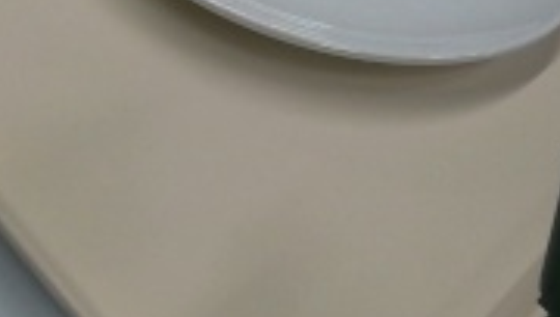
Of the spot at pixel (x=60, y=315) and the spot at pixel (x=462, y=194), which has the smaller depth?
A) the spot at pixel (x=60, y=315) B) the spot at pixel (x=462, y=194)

A)

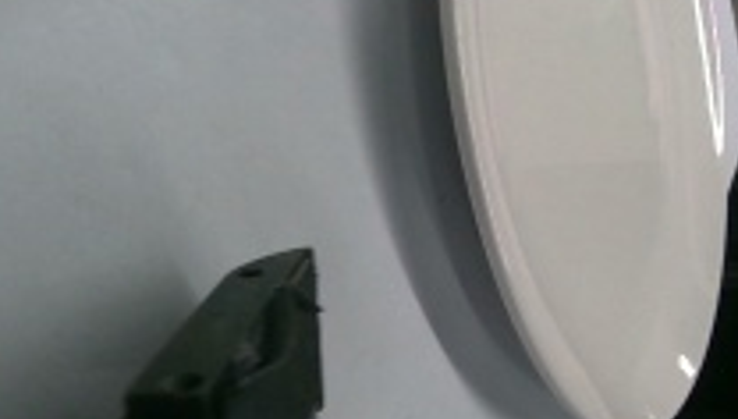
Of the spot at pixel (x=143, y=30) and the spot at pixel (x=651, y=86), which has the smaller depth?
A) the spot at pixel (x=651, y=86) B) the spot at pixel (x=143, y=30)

B)

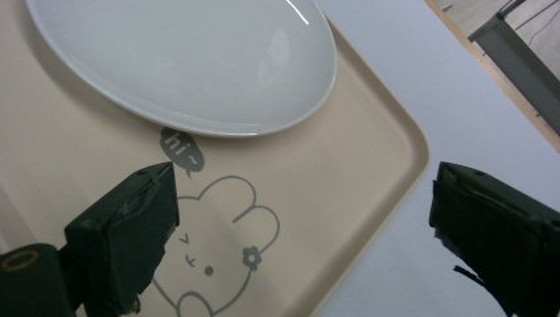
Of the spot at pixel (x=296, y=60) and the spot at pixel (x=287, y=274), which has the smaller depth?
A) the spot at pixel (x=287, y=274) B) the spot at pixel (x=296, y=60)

A)

